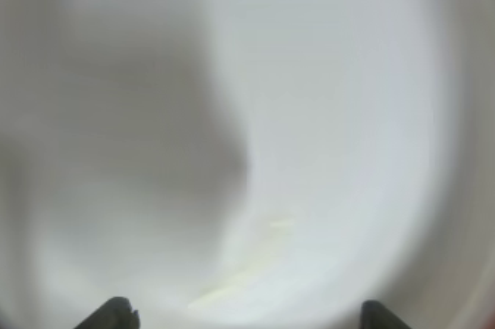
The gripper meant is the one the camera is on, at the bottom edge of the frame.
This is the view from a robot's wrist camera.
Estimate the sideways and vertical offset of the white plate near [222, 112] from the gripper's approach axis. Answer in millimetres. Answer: 6 left, 21 up
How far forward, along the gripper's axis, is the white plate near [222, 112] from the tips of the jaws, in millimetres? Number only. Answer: 64
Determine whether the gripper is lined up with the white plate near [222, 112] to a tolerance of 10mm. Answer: No.
